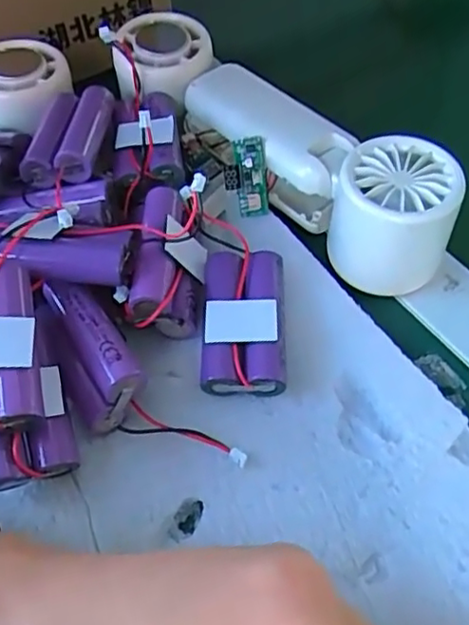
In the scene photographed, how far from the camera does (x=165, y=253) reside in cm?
27.1

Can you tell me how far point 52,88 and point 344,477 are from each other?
10.18 inches

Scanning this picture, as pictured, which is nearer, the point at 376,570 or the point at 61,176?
the point at 376,570

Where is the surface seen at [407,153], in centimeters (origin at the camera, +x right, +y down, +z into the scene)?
(8.0, -7.4, 28.7)

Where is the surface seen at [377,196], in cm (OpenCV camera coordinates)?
(6.2, -5.1, 27.0)

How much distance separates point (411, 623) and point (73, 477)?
5.40 inches

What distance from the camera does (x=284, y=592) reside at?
0.147 m

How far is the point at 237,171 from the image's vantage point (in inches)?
12.15

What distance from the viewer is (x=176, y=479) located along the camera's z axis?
24.7 centimetres

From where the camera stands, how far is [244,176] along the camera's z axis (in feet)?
1.024

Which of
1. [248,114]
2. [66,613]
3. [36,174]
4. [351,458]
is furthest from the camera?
[248,114]

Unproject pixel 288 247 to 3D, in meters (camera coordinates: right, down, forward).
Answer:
(0.026, -0.032, 0.305)

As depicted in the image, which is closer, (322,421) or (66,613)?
(66,613)

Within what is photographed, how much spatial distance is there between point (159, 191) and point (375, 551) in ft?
0.604

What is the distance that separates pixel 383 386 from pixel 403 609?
0.289ft

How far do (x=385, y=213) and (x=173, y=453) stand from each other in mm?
134

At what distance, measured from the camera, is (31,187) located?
0.304 meters

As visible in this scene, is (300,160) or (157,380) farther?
(300,160)

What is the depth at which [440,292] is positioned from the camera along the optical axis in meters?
0.304

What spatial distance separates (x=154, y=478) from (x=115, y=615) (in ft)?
0.322

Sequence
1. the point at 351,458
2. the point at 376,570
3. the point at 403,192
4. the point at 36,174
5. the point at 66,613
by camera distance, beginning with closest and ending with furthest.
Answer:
the point at 66,613, the point at 376,570, the point at 351,458, the point at 403,192, the point at 36,174

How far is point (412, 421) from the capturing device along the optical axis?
0.253 meters

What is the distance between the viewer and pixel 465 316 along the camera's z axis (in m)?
0.296
